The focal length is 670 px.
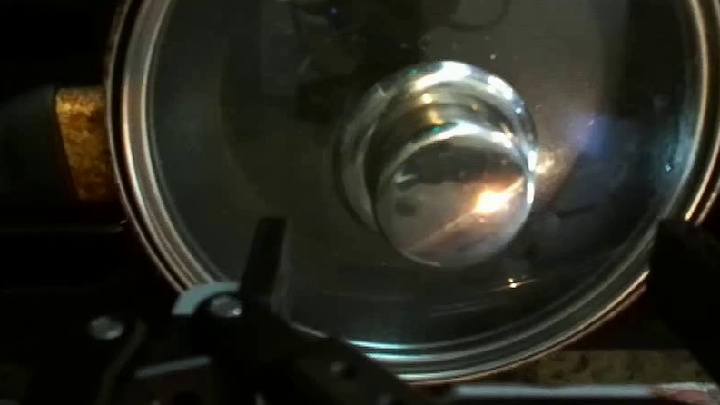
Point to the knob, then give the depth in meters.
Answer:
(457, 194), 0.188 meters

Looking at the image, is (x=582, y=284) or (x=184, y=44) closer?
(x=184, y=44)

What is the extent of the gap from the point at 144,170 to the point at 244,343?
0.124 m

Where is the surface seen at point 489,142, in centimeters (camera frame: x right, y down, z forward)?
(3.6, -1.7, 18.5)

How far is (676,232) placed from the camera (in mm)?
151

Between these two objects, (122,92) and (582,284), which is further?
(582,284)

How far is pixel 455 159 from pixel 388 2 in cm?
5.4

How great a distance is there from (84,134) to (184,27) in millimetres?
46

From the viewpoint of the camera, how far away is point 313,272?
246 mm

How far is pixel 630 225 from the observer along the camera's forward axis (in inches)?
9.51

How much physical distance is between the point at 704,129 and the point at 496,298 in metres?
0.093

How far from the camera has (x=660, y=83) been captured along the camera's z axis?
0.218 meters

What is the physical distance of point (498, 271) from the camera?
0.253 m

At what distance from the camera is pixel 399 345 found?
0.846ft

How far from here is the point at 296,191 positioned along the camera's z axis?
0.756 feet

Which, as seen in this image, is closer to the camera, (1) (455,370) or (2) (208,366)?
(2) (208,366)

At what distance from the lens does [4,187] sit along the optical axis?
20.7cm

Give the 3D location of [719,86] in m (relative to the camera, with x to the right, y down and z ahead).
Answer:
(0.114, -0.037, 0.214)
